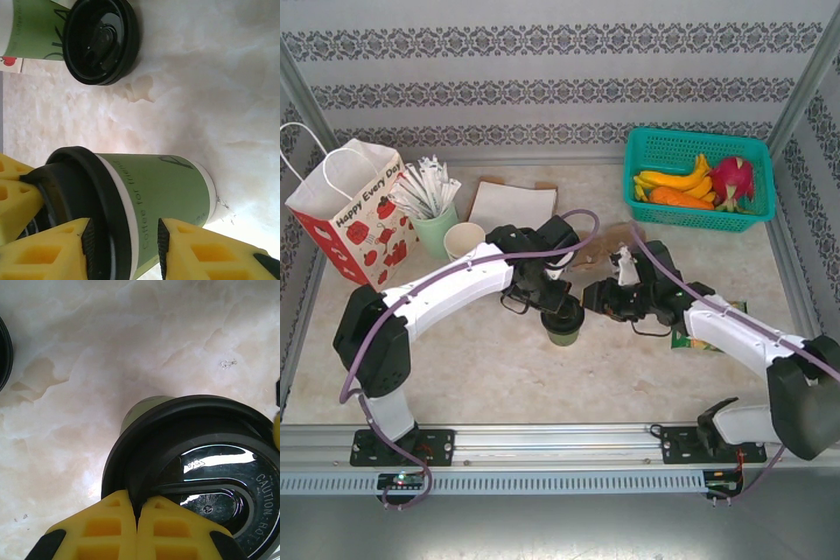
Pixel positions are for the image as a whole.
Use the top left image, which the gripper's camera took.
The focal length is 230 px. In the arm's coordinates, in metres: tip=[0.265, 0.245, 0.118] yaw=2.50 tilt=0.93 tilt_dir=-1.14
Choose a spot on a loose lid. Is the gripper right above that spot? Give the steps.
Loose lid: pixel (102, 41)
Going straight down, the gripper lands at: (240, 185)
Gap right in the image ≈ -0.133 m
Gap up in the image ≈ 0.133 m
Image right, in the arm's axes = (cos(yaw), sin(yaw)) = (cos(2.50), sin(2.50)) = (-0.801, 0.598)
Image up, in the arm's axes = (-sin(yaw), cos(yaw)) = (-0.598, -0.801)
Move = gap right * image right + gap up * image up = -0.133 * (-0.801, 0.598) + 0.133 * (-0.598, -0.801) = (0.027, -0.186) m
Goal = tip + move = (0.265, 0.245) + (0.027, -0.186) = (0.292, 0.059) m
Distance to move = sqrt(0.027^2 + (-0.186)^2) = 0.188 m
Lined up (within 0.02 m)? 0.188 >= 0.02, so no
